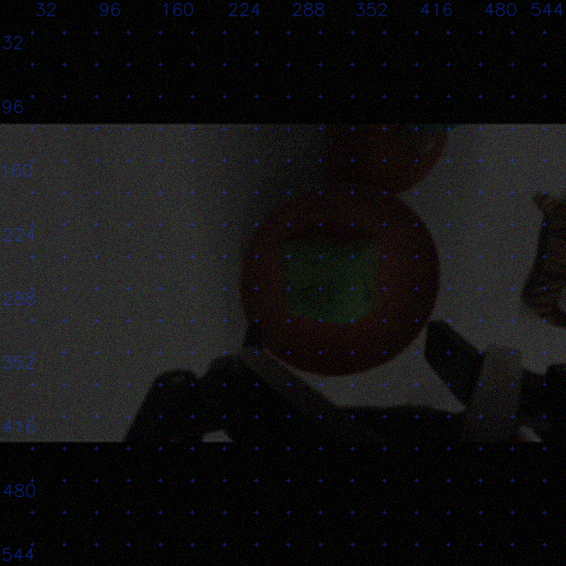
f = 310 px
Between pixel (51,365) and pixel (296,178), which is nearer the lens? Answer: pixel (296,178)
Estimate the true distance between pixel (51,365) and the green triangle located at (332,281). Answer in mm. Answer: 326
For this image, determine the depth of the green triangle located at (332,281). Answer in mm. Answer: 288
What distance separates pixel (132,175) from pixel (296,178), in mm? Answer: 156
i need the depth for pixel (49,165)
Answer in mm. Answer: 286
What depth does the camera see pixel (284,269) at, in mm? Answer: 308
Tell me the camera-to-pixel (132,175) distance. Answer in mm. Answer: 291
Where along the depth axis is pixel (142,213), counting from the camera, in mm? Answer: 301
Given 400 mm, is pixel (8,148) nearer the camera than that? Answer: yes
